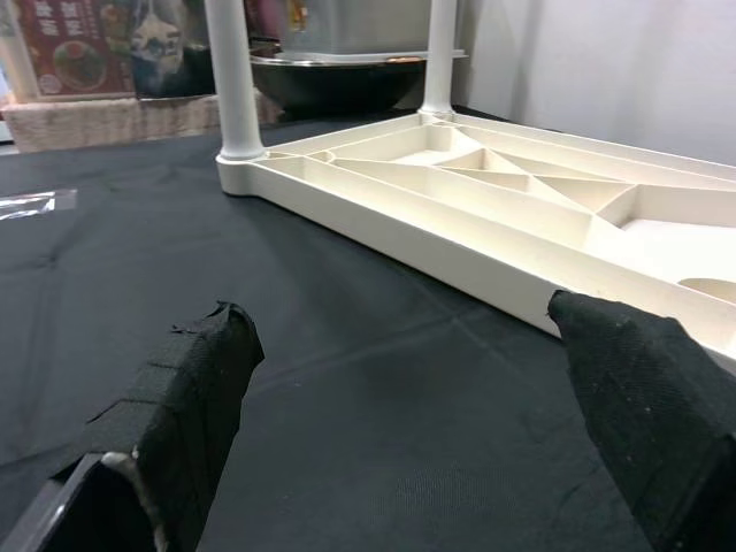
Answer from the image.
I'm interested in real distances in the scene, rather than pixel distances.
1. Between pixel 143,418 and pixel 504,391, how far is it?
0.211 m.
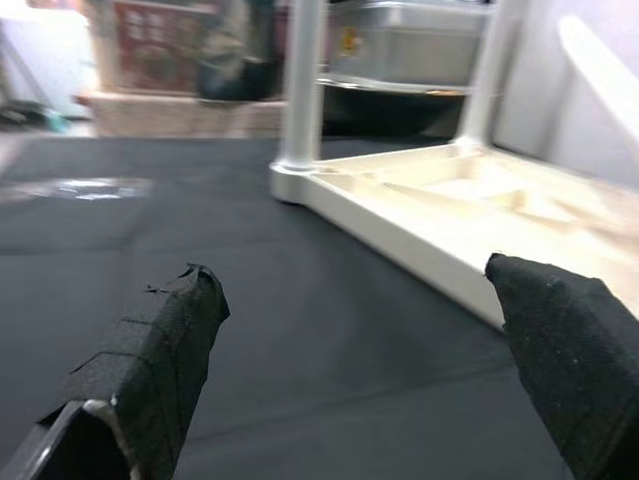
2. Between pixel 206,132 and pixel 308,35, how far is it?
0.664 m.
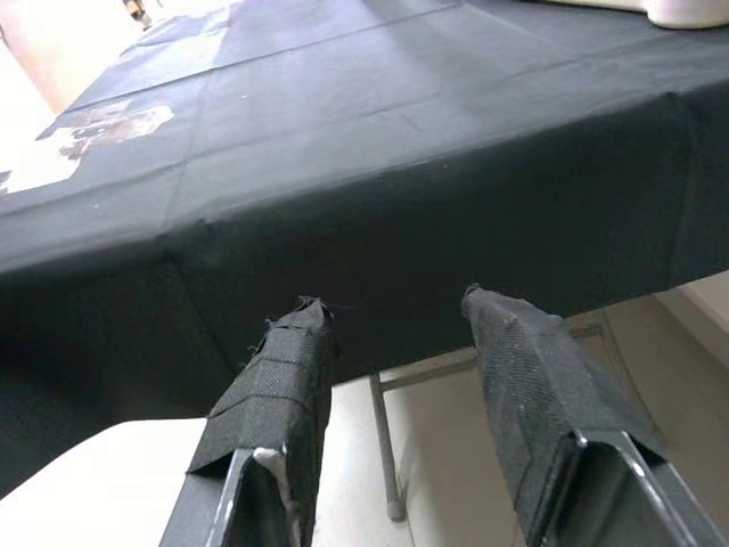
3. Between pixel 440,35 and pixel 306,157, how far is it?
0.203 m.
